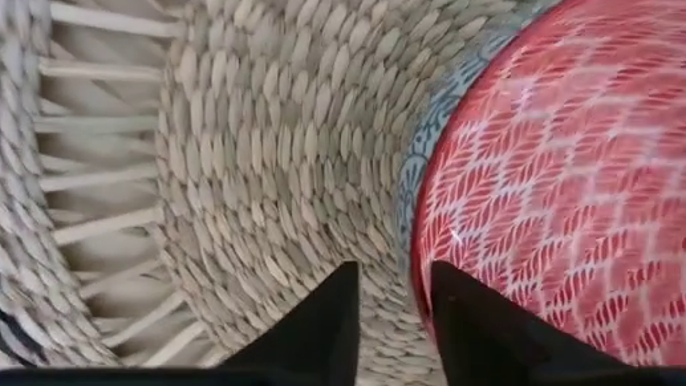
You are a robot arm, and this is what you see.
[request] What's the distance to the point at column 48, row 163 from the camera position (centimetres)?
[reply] 14.0 cm
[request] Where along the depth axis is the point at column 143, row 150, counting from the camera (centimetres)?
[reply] 14.4 cm
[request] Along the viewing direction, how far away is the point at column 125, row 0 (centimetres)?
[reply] 13.0 cm
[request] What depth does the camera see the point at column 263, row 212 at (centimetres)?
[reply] 15.8 cm
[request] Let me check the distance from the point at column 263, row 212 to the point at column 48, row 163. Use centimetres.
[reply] 6.9 cm
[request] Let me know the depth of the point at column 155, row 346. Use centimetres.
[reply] 16.7 cm
